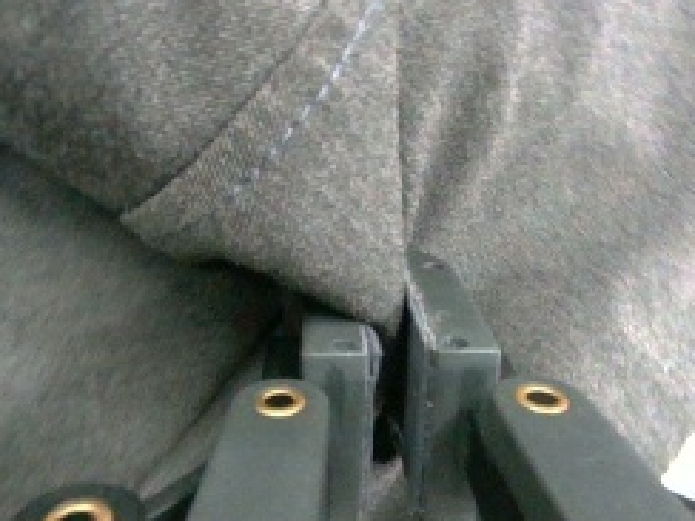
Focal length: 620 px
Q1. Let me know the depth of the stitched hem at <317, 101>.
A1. Close to 3.2 inches.

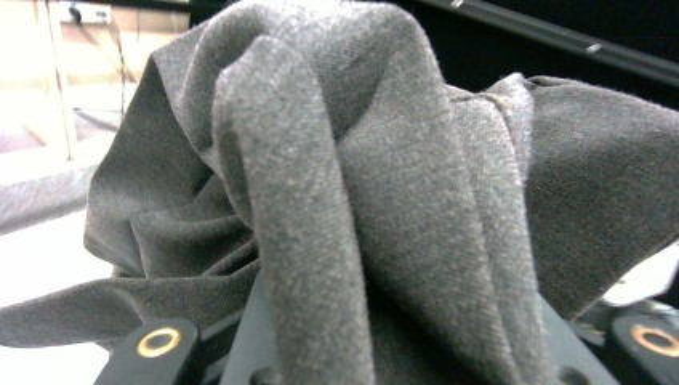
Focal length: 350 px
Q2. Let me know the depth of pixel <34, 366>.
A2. Close to 11.8 inches.

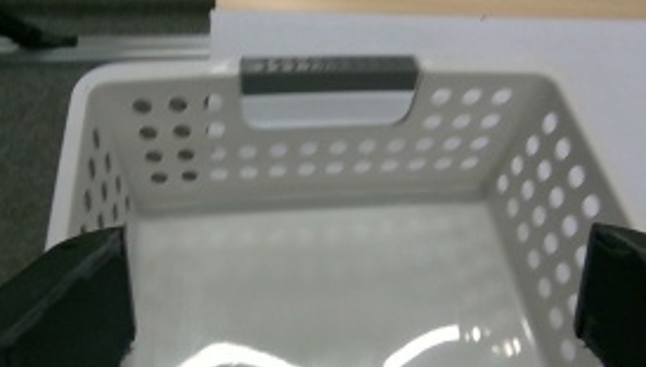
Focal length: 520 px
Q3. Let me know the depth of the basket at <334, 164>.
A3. Close to 10.4 inches.

